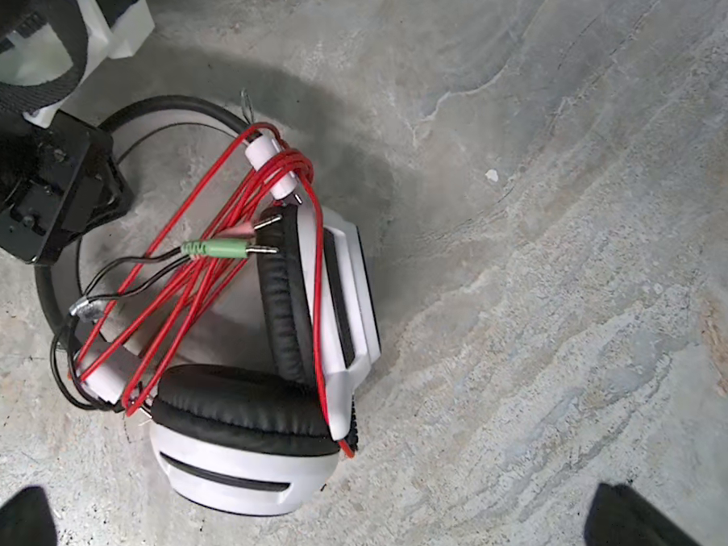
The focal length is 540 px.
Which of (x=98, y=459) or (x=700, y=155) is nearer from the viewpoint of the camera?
(x=98, y=459)

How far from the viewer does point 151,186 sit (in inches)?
13.88

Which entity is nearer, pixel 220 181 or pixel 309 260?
pixel 309 260

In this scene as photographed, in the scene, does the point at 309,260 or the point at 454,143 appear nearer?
the point at 309,260

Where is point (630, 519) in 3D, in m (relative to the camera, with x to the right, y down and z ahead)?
(0.037, 0.032, 0.086)

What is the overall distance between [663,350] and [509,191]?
130 millimetres

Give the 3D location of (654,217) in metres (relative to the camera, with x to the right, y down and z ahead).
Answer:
(0.188, -0.037, 0.373)

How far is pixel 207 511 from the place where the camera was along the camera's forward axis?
1.105 ft

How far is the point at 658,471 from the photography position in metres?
0.357

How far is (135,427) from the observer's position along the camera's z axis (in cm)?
33.8

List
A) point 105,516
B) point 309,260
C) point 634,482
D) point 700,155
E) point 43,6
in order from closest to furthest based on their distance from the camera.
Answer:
point 43,6
point 309,260
point 105,516
point 634,482
point 700,155

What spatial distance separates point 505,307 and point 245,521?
0.657 feet

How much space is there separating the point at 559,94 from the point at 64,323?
343 millimetres

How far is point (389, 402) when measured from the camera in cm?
35.0

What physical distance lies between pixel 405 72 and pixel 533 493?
0.263 metres

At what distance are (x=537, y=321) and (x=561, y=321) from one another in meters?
0.015

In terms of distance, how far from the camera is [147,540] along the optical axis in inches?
13.12

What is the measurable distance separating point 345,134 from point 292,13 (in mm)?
94

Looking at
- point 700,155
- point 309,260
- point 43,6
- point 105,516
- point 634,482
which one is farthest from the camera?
point 700,155

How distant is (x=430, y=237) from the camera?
14.25 inches

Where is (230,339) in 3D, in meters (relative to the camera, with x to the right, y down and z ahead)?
(-0.086, 0.038, 0.347)

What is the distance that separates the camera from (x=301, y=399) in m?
0.266

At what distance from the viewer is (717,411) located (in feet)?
1.191
